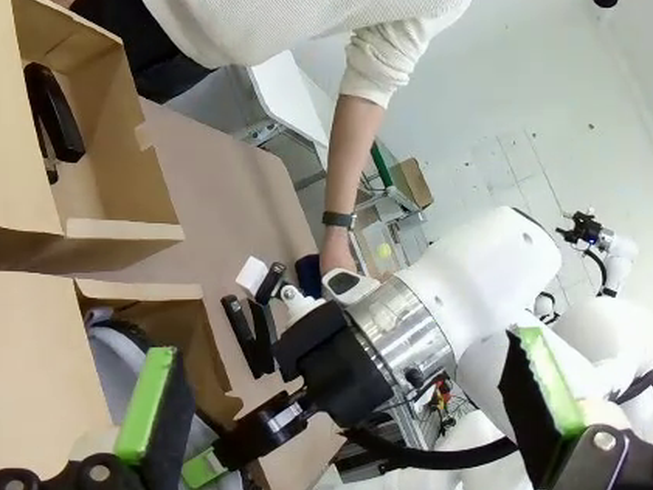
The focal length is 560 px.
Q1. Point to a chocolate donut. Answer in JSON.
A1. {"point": null}

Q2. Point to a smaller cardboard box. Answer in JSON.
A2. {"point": [121, 155]}

